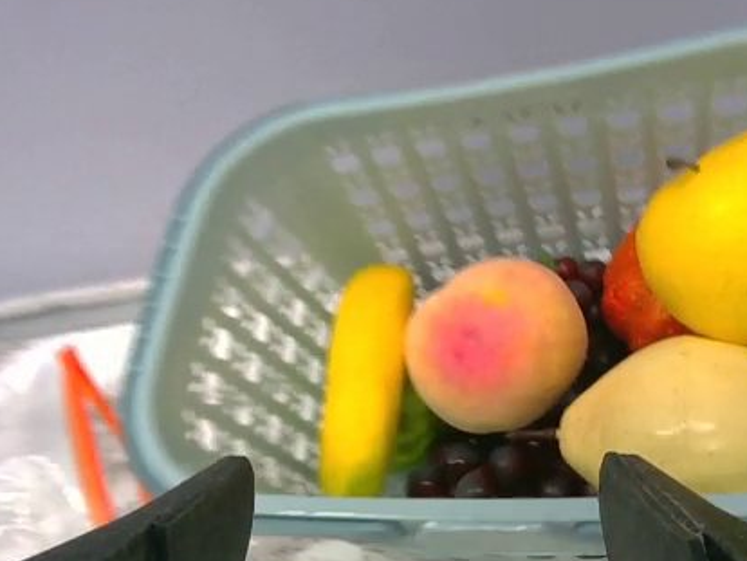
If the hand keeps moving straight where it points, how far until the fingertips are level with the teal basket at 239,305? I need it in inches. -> 6.1 inches.
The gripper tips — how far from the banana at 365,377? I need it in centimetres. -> 17.9 centimetres.
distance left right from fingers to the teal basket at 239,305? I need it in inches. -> 3.6 inches to the left.
